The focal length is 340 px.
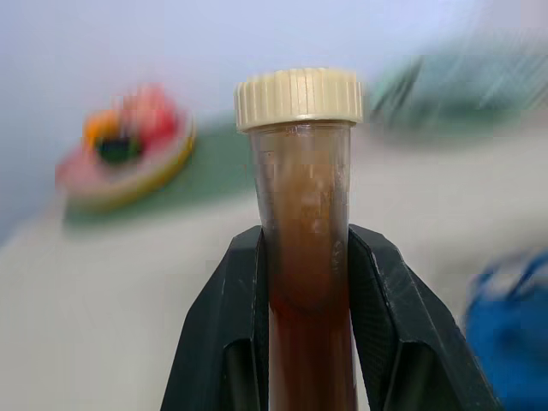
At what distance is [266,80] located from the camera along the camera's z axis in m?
0.075

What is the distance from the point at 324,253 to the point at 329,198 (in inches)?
0.54

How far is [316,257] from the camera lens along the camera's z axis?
82 millimetres

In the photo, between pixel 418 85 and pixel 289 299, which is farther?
pixel 418 85

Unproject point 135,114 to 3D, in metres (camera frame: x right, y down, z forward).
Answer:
(-0.192, -0.127, 0.466)

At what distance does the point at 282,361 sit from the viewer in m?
0.090

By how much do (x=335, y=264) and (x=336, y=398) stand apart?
3.8 cm

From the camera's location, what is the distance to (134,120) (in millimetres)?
464

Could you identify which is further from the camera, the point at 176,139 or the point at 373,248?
the point at 176,139

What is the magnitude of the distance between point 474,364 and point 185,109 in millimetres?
510

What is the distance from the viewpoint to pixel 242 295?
0.066 meters

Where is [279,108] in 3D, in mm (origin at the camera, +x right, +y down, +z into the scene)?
(1, -22, 75)

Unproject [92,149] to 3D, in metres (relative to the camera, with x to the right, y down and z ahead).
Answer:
(-0.249, -0.078, 0.460)

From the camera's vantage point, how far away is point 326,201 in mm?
81

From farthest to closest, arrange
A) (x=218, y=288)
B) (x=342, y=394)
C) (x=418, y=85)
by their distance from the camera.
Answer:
(x=418, y=85) → (x=342, y=394) → (x=218, y=288)

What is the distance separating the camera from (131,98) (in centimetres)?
49.4

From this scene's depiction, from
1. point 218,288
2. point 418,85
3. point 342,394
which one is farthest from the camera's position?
point 418,85

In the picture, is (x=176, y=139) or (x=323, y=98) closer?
(x=323, y=98)

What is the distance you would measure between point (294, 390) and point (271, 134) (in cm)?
6.8

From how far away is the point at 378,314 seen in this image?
66 millimetres

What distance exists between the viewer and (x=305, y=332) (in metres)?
0.086

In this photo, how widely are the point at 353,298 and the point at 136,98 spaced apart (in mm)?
500
